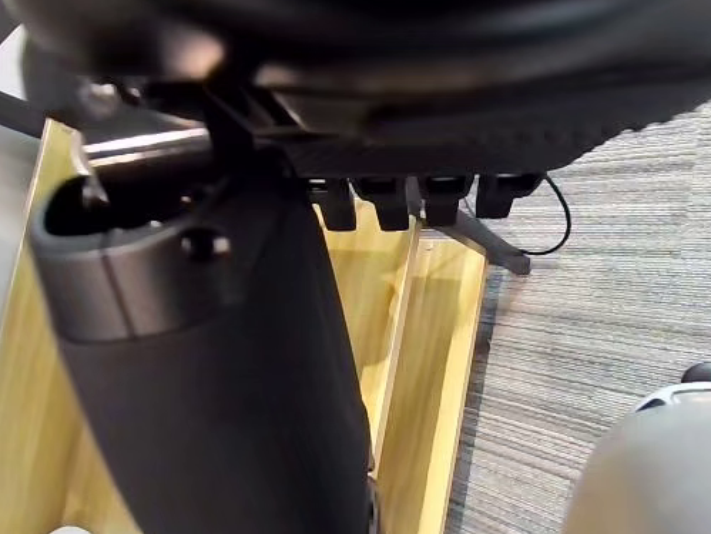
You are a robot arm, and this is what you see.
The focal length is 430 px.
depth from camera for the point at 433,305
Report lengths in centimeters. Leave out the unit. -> 56.3
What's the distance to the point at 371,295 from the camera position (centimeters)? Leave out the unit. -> 42.2
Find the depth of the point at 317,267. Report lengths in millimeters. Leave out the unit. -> 63
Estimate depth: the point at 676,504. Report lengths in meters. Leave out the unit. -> 0.097
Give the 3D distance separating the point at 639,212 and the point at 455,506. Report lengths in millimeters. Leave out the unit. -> 488
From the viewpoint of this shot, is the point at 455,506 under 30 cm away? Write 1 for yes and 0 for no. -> 0
